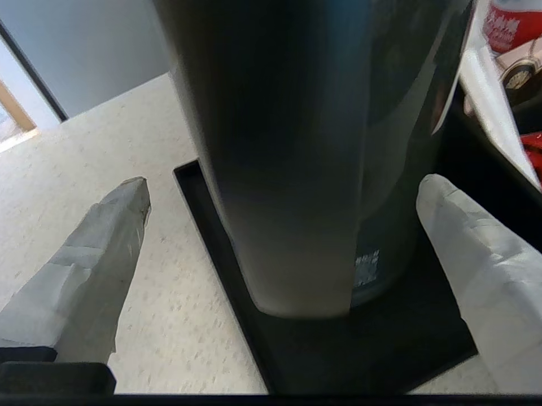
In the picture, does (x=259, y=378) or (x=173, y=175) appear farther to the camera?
(x=173, y=175)

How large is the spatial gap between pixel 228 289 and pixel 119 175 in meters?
0.192

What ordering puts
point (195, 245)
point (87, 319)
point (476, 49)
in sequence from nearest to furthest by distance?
point (87, 319) → point (476, 49) → point (195, 245)

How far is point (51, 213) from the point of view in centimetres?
34.8

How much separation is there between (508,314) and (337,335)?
0.496ft

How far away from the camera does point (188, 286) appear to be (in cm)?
27.3

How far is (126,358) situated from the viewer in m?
0.244

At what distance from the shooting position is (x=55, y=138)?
43.3 cm

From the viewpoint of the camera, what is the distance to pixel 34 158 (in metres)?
0.416

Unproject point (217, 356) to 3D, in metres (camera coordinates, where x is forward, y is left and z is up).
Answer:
(0.235, 0.035, -0.100)

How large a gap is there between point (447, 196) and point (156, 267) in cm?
23.3

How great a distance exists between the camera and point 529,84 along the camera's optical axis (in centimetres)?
25.0

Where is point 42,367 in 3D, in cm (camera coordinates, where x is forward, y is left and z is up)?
(6.4, 4.2, -3.0)

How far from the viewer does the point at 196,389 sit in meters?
0.227

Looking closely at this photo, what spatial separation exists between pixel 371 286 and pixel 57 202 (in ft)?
1.028

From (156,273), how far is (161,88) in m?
0.276

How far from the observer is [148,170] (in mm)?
367

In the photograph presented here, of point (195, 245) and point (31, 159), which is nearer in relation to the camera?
point (195, 245)

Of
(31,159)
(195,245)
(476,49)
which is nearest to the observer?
(476,49)

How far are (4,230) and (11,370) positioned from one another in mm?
353

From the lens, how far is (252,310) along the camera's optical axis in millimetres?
244

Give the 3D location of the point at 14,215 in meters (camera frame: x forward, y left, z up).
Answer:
(0.355, 0.261, -0.012)
